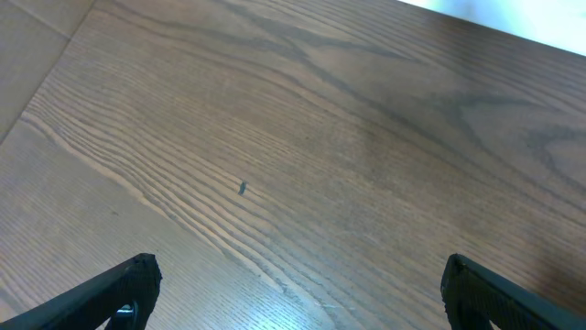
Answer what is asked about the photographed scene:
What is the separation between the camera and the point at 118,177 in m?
0.376

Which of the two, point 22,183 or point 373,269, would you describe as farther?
point 22,183

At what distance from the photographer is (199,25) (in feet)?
1.334

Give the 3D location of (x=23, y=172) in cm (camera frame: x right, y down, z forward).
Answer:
(-37.7, 1.0, 40.8)

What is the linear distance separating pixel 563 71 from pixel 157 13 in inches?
19.94

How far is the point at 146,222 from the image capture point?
1.162 feet

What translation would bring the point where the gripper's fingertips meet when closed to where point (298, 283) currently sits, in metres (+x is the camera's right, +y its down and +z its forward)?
(0.004, 0.087, 0.210)

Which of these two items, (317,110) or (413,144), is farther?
(317,110)

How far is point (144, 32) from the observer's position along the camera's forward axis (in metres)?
0.423

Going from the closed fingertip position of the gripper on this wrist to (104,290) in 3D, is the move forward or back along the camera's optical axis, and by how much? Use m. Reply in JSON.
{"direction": "back", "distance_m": 0.025}

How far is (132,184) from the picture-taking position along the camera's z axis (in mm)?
370

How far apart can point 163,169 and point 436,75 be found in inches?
13.27

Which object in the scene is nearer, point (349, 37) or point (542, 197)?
point (542, 197)

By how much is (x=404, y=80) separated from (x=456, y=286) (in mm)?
288

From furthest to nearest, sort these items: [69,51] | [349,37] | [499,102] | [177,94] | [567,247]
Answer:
1. [69,51]
2. [177,94]
3. [349,37]
4. [499,102]
5. [567,247]

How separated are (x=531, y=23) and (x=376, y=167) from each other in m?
0.229

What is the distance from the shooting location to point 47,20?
458 mm

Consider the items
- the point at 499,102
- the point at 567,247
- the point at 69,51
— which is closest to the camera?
the point at 567,247

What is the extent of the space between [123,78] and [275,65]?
0.719 ft

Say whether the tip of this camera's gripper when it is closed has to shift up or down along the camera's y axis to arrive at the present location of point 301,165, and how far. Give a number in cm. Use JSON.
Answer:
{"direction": "up", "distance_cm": 3.4}

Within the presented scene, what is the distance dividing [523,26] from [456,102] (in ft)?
0.368

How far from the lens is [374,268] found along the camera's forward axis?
0.294 meters

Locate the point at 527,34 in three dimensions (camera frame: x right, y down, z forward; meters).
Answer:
(0.250, -0.141, 0.316)

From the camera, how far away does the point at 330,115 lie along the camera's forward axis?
13.38 inches

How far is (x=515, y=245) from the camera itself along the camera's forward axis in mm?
275

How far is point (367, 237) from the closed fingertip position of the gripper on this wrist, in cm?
22.3

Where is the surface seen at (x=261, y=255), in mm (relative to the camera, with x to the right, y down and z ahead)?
(-36, 96, 319)
